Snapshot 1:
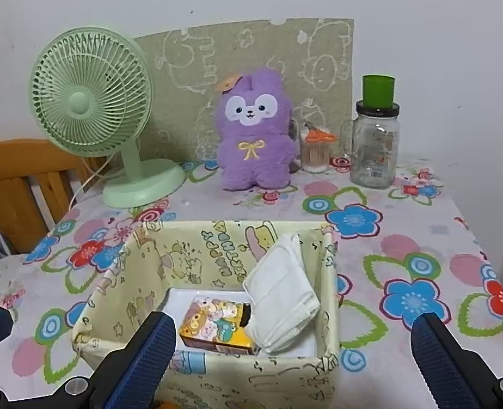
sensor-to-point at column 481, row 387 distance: 60 mm
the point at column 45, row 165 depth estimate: 739 mm
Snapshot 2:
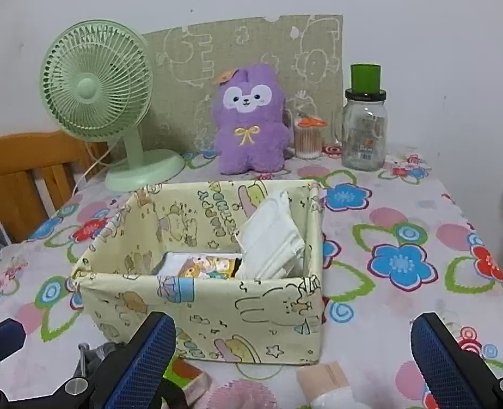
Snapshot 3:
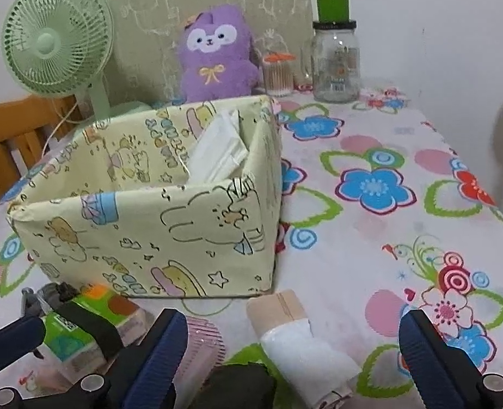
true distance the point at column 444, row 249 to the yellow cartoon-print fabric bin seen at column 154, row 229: 217 mm
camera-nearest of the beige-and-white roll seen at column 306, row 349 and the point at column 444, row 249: the beige-and-white roll seen at column 306, row 349
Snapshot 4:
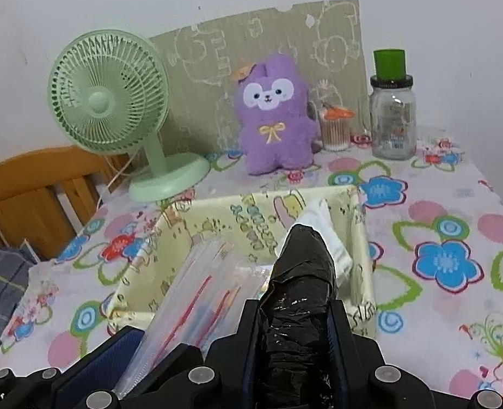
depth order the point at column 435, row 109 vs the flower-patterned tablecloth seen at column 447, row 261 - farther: the point at column 435, row 109
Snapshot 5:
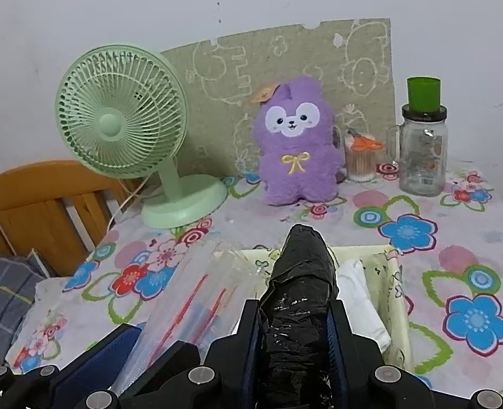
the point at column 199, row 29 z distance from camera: 564 mm
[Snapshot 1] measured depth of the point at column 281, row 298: 251 mm
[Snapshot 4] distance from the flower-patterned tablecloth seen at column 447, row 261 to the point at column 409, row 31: 461 mm
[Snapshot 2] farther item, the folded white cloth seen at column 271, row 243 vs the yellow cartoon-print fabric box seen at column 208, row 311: the folded white cloth
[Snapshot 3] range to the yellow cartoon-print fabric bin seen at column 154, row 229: 196 mm
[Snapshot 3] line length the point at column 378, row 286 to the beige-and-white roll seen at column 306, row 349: 79 mm
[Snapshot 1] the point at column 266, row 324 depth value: 248 mm
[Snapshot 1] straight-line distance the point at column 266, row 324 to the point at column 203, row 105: 515 mm
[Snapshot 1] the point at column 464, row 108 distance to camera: 567 mm
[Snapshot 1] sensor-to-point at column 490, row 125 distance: 570 mm
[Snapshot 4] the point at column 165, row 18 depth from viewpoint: 592 mm
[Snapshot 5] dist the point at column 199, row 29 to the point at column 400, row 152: 422 mm
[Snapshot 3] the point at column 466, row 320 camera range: 181 mm
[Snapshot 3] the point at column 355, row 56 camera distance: 489 mm
